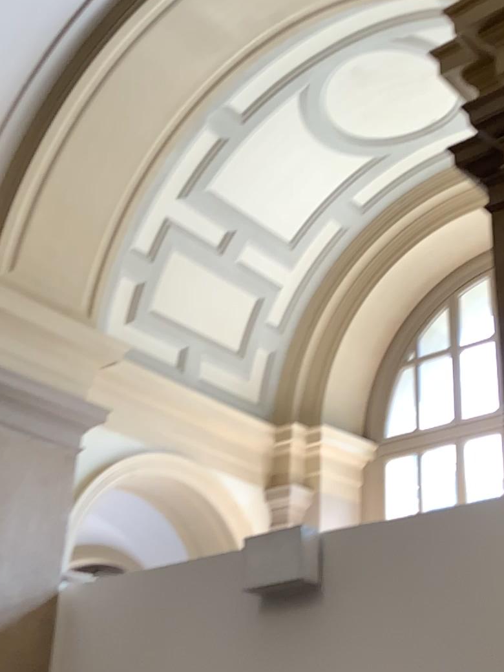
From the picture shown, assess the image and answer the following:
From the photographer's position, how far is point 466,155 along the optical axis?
4023 mm

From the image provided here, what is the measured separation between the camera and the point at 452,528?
15.2 feet

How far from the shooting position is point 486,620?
434cm

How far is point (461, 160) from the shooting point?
4.07 meters

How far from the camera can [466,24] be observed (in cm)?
417

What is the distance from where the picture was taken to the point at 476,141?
13.0ft

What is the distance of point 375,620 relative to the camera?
4754 mm
